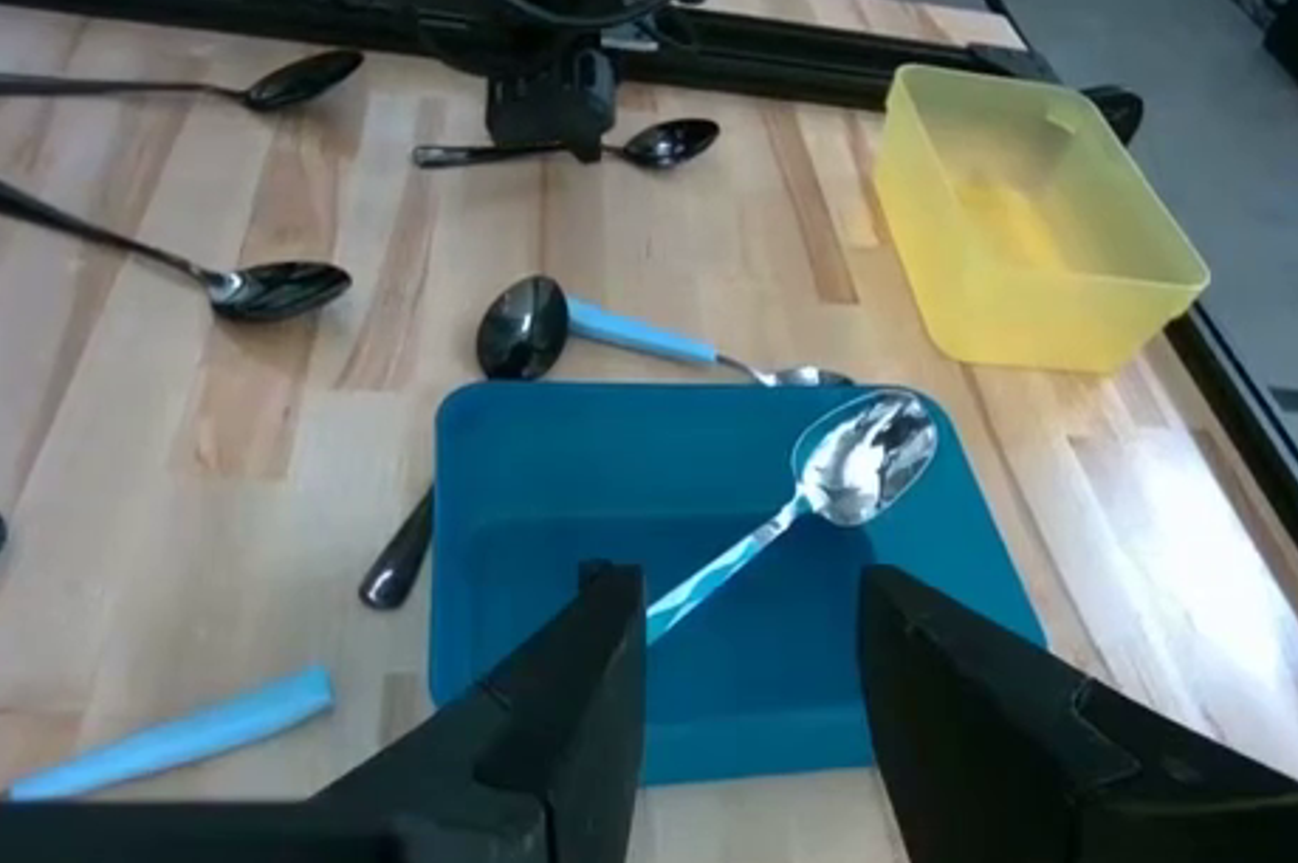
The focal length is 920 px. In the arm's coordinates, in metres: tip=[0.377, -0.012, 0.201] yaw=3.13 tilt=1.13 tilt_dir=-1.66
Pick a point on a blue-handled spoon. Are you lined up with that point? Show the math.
Blue-handled spoon: pixel (839, 469)
Going straight down, the gripper lands: below the image
Error right in the image ≈ 0.068 m
Error up in the image ≈ 0.163 m
Image right, in the arm's axes = (cos(yaw), sin(yaw)) = (cos(3.13), sin(3.13)) = (-1.000, 0.012)
Image up, in the arm's axes = (-sin(yaw), cos(yaw)) = (-0.012, -1.000)
Move = error right × image right + error up × image up = 0.068 × (-1.000, 0.012) + 0.163 × (-0.012, -1.000) = (-0.070, -0.162) m
Target = tip + move = (0.377, -0.012) + (-0.070, -0.162) = (0.307, -0.174) m
Distance to move = √((-0.070)² + (-0.162)²) = 0.176 m
Lined up (within 0.02 m)? 0.176 ≥ 0.02, so no
